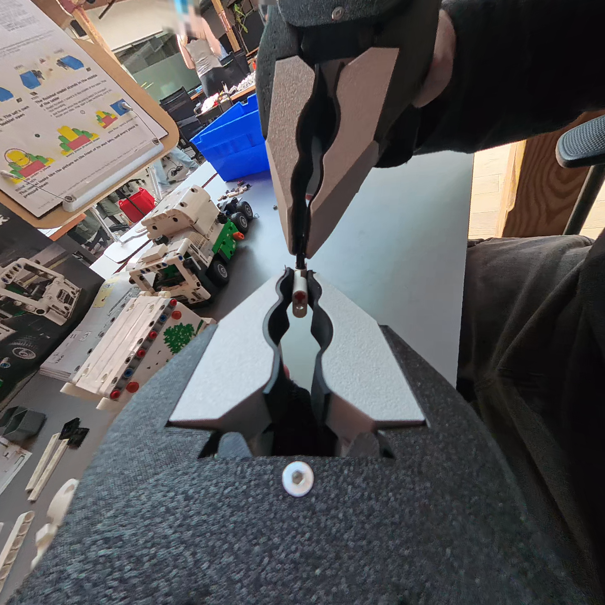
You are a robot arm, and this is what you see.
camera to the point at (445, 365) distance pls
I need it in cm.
16.1
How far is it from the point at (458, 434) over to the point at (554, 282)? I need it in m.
0.350
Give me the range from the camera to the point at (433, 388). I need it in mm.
72
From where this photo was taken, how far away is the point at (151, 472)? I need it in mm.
54
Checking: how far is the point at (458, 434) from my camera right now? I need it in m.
0.062
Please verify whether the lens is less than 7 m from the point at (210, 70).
Yes.
